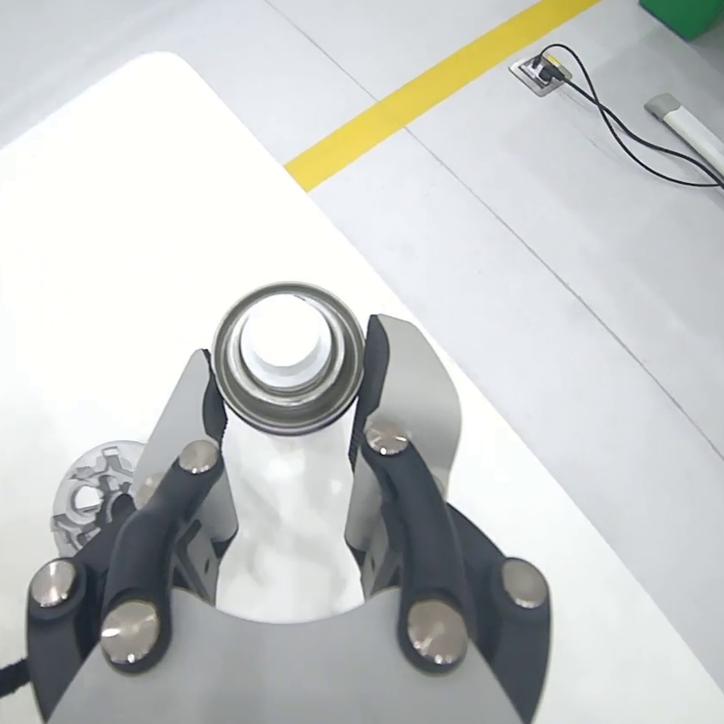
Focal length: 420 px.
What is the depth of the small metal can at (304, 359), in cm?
11.5
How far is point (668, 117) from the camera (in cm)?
95.9
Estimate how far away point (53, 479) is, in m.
0.227
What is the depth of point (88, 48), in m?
1.168
